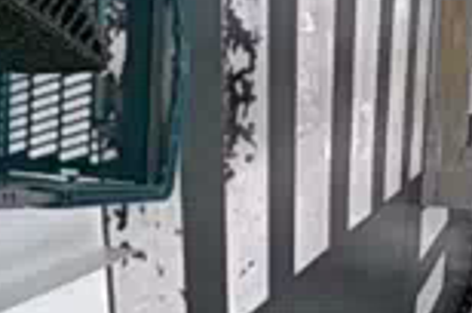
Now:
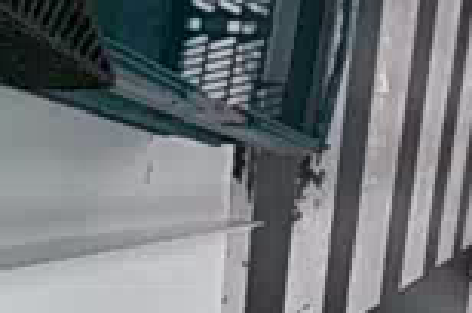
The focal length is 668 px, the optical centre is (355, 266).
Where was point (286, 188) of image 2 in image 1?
[214, 148]
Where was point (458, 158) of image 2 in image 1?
[396, 88]
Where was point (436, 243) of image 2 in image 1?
[382, 178]
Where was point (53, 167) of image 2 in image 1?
out of view
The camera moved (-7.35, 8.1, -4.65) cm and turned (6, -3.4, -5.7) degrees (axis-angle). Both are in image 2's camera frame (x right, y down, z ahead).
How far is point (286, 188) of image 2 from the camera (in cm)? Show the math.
Same point in image 1: (214, 148)
Lens distortion: small
Without the rotation = (214, 148) rotated by (-6, 3.4, 5.7) degrees = (265, 209)
Shift in x = 265 - 286 = -21 px
Pixels from centre = 265 - 355 = -90 px
Depth = (focal length * move right - pixels from centre * move ahead) / shift = (668 * (-7.35) - (-90) * (-4.65)) / (-21) = (-4909.8 - 418.5) / (-21) = -5328.3 / (-21) = 253.7 cm
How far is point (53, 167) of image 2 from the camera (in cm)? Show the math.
Same point in image 1: out of view, so can't triangulate
Depth: about 49.0 cm
